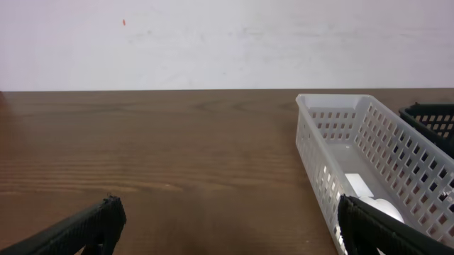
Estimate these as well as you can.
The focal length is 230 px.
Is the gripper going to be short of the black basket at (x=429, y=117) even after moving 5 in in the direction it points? yes
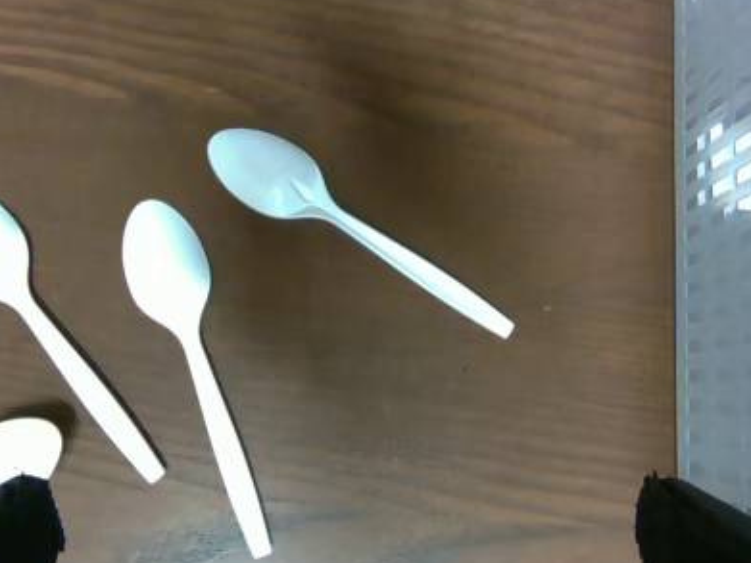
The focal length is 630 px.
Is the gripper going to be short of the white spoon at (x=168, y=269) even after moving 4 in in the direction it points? yes
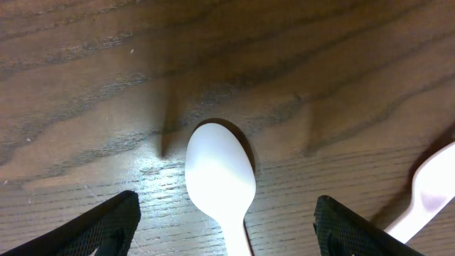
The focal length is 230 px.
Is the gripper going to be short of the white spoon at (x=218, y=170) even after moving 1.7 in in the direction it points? no
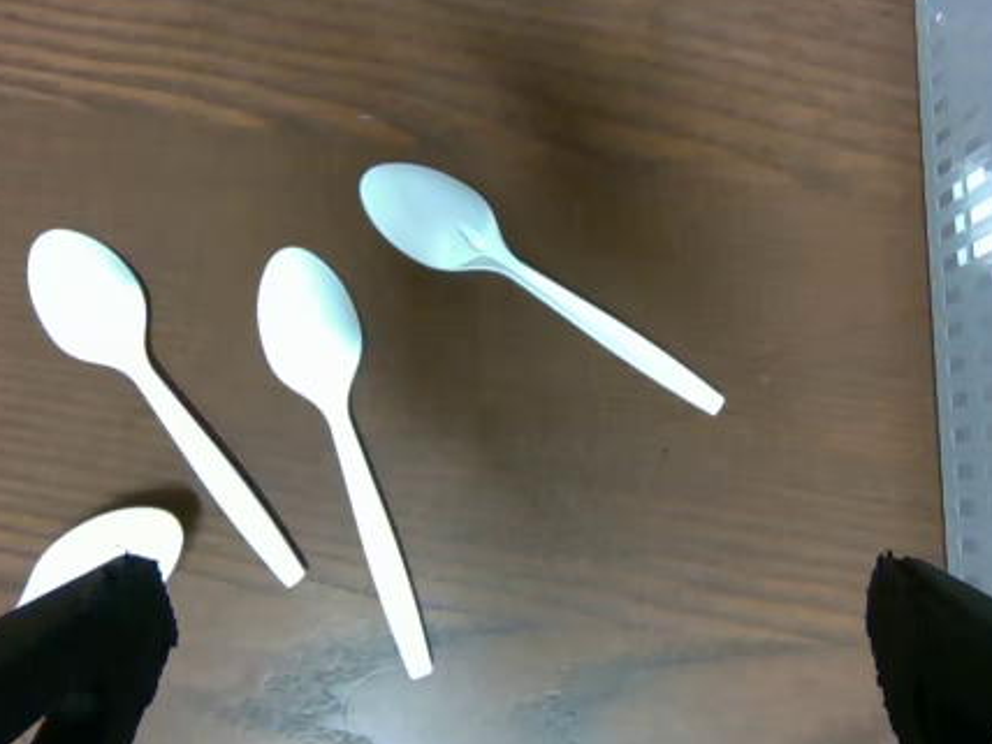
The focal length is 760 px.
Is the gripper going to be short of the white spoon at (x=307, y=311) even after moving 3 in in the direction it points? yes
